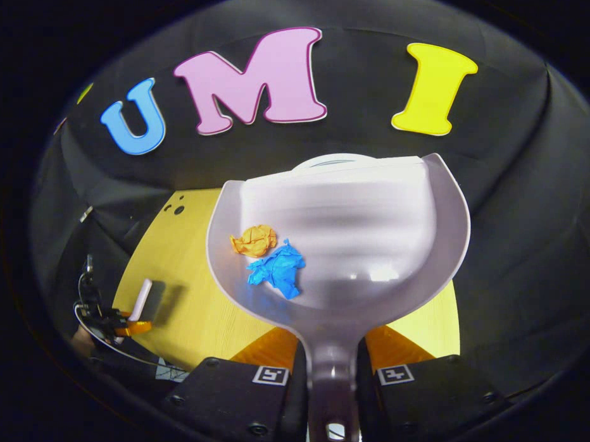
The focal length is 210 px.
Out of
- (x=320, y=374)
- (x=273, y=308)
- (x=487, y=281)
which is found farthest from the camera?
(x=487, y=281)

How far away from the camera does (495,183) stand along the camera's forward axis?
378 mm

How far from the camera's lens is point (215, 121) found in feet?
1.437

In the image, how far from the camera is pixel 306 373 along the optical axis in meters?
0.067

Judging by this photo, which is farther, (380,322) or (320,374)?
(380,322)

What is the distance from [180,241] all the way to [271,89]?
1.841 ft

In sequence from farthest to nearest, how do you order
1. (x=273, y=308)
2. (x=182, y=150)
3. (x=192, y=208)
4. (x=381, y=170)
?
(x=192, y=208)
(x=182, y=150)
(x=381, y=170)
(x=273, y=308)

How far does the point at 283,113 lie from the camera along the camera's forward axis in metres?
0.408

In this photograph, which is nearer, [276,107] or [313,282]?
[313,282]

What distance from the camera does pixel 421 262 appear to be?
0.124m

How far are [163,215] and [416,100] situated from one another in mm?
941

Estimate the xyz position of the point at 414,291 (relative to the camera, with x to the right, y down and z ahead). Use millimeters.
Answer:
(76, 52, 107)

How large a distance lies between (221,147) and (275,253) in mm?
483

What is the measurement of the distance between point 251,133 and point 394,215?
0.452 meters

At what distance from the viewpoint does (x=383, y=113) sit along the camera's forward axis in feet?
1.166

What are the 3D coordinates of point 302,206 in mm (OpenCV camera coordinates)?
(7, -15, 186)

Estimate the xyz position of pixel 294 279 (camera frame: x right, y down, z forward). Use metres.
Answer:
(-0.001, 0.054, 0.160)

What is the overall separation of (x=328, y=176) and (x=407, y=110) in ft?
1.109

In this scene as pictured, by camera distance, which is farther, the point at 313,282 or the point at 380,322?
the point at 313,282

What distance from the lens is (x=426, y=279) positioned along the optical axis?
10.6 cm

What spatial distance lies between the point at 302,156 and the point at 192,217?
1.481 ft

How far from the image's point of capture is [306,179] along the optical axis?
0.625 feet

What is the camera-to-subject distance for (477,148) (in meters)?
0.327
